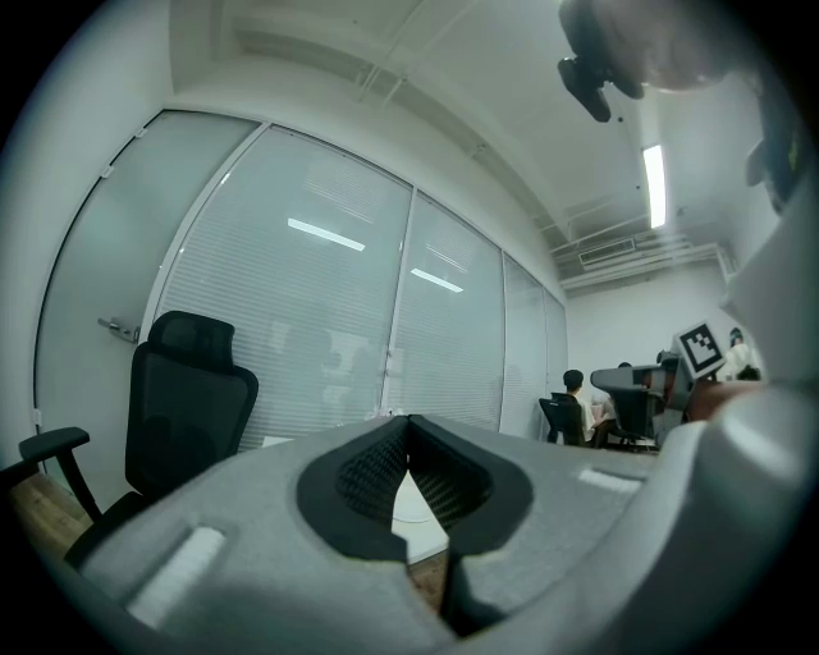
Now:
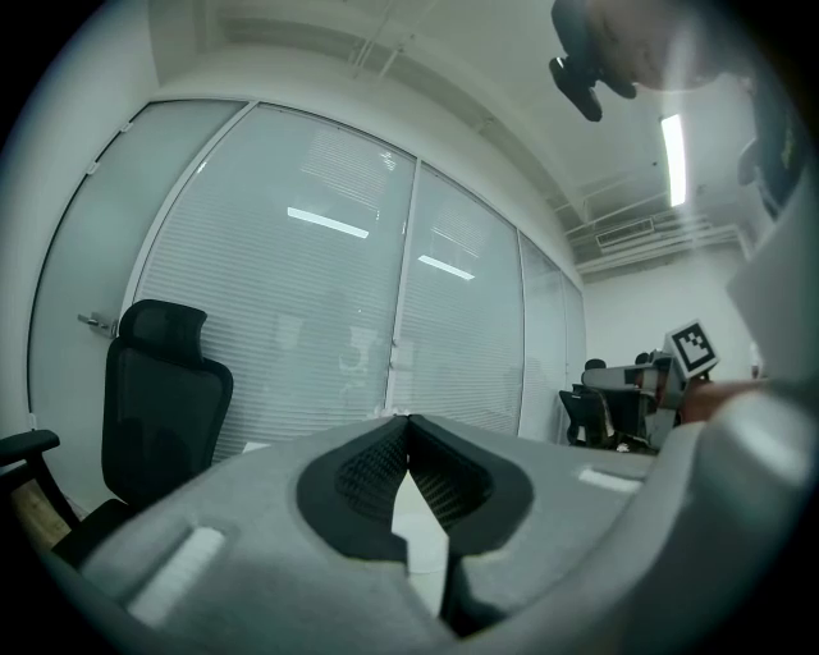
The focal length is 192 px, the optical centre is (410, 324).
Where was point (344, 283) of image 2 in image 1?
[347, 298]
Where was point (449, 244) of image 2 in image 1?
[439, 264]
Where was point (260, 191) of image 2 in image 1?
[274, 210]
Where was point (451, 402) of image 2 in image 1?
[435, 403]
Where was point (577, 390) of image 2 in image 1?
[555, 398]
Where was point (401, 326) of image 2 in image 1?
[396, 336]
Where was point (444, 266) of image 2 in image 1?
[433, 284]
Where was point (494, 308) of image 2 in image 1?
[477, 322]
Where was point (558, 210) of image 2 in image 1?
[544, 230]
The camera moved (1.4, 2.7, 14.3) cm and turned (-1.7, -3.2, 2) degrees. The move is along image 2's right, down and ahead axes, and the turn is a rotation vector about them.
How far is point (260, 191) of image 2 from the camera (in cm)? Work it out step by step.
Same point in image 1: (274, 210)
Lens distortion: too large to triangulate
Depth by eye ≈ 58.5 cm
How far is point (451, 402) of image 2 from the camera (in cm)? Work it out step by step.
Same point in image 1: (435, 403)
Lens distortion: small
Without the rotation = (435, 403) rotated by (1.7, 3.2, -2) degrees = (448, 396)
Shift in y = 396 - 402 = -6 px, too small to triangulate
Depth by eye ≈ 95.1 cm
